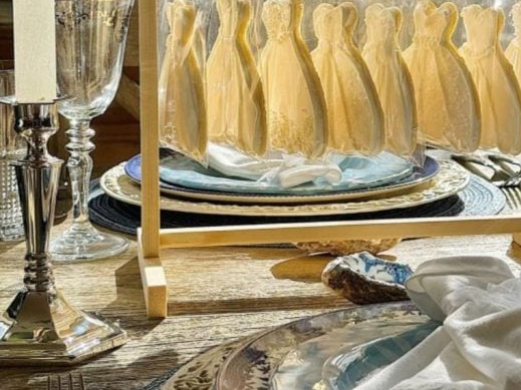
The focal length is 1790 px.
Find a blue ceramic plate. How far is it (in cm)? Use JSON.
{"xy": [322, 191], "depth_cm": 151.4}
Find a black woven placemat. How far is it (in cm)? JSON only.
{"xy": [175, 219], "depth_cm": 155.1}
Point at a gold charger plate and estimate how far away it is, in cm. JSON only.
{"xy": [275, 212], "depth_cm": 148.1}
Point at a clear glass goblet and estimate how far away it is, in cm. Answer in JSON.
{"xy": [87, 95], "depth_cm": 147.3}
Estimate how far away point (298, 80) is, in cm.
140.3
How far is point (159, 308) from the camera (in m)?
1.316
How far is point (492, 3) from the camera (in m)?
1.460
